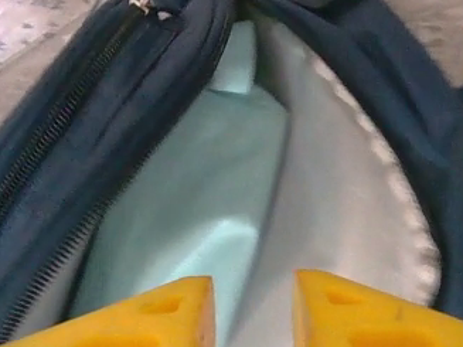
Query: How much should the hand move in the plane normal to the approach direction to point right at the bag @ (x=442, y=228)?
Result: It's 8.7 cm right and 9.0 cm down in the gripper's frame.
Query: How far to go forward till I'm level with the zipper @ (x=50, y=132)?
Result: 10.0 cm more.
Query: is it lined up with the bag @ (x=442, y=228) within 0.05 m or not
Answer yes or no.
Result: no
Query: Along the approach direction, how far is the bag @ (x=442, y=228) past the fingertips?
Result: 12.8 cm from the fingertips.
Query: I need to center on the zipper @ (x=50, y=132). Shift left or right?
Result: Left, no doubt.
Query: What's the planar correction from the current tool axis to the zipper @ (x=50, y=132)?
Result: Move 7.0 cm left and 2.4 cm down.
